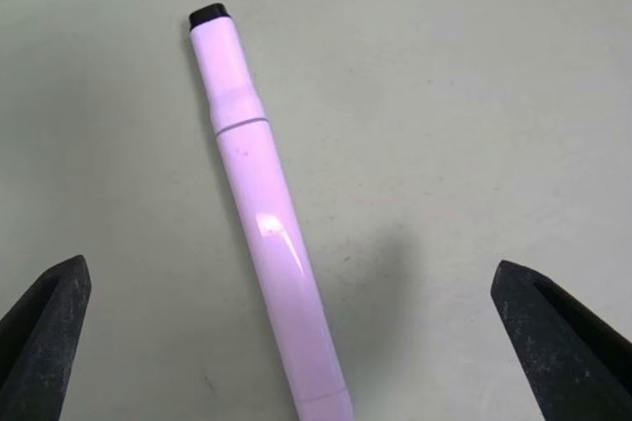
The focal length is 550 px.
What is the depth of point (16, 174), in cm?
17.5
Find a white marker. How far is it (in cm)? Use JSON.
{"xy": [268, 237], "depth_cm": 15.8}
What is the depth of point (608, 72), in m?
0.161
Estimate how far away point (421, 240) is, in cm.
16.5
